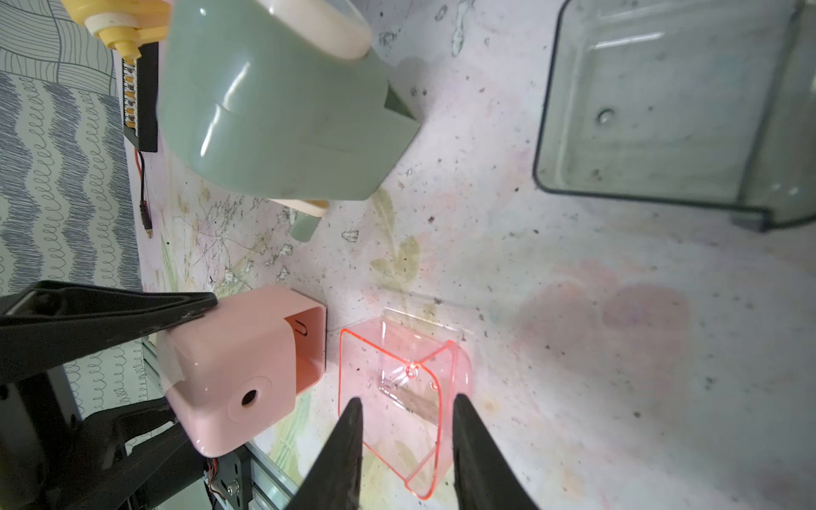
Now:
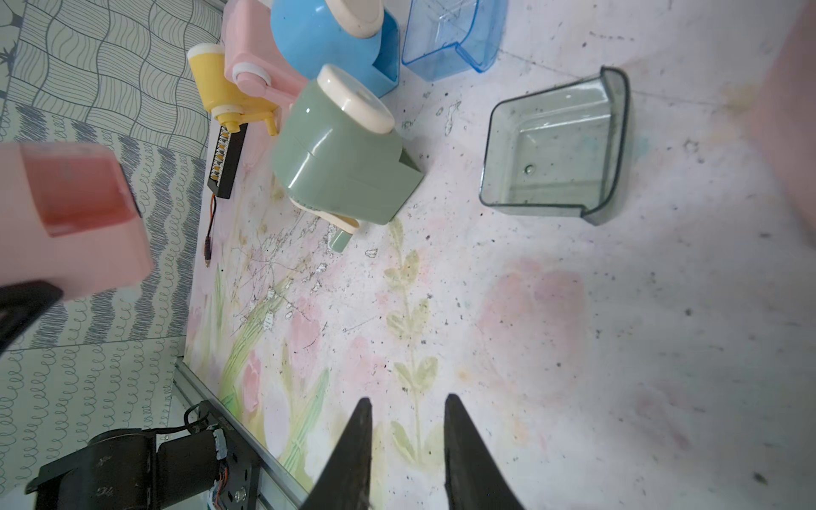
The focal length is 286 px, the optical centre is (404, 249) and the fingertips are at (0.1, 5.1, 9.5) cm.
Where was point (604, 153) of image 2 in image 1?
[765, 88]
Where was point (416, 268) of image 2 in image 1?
[416, 262]
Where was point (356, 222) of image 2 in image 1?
[323, 202]
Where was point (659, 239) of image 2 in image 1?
out of view
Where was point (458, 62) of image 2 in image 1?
out of view
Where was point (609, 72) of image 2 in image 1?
out of view
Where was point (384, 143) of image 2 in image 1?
[359, 77]
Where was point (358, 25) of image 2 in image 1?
out of view
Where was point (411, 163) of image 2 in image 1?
[401, 107]
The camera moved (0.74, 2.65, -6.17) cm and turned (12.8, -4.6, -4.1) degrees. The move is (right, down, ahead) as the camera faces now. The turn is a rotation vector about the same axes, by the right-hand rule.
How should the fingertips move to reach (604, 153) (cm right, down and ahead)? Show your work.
Match in image 1: (765, 88)
Lens distortion: small
Without the rotation = (765, 88) rotated by (-12.8, 4.6, 4.1) degrees = (802, 178)
Disparity in x = 802 − 604 = 198 px
Pixels from centre = 802 − 404 = 398 px
Depth = (focal length × move right − pixels from centre × move ahead) ÷ disparity = (286 × 0.74 − 398 × (-6.17)) ÷ 198 = (211.64 − (-2455.66)) ÷ 198 = 2667.3 ÷ 198 = 13.5 cm
Right of the camera ≈ 9.5 cm
Down from the camera ≈ -4.2 cm
From the fingertips = (right, down, depth) − fingertips = (9.5, -4.2, 13.5) − (0.1, 5.1, 9.5) = (9.4, -9.3, 4.0) cm
Would the fingertips close on that exact spot? no
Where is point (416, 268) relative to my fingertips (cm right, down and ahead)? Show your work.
Match in image 1: (416, 262)
Lens distortion: small
Without the rotation = (416, 262) rotated by (-12.8, 4.6, 4.1) degrees = (437, 330)
Disparity in y = 330 − 268 = 62 px
Pixels from centre = 330 − 249 = 81 px
Depth = (focal length × move down − pixels from centre × move ahead) ÷ disparity = (286 × 2.65 − 81 × (-6.17)) ÷ 62 = (757.9 − (-499.77)) ÷ 62 = 1257.67 ÷ 62 = 20.3 cm
Right of the camera = (x − centre x) × depth ÷ focal length = (416 − 404) × 20.3 ÷ 286 = 0.9 cm
Down from the camera = (y − centre y) × depth ÷ focal length = (268 − 249) × 20.3 ÷ 286 = 1.3 cm
From the fingertips = (right, down, depth) − fingertips = (0.9, 1.3, 20.3) − (0.1, 5.1, 9.5) = (0.8, -3.8, 10.8) cm
Would the fingertips close on that exact spot? no
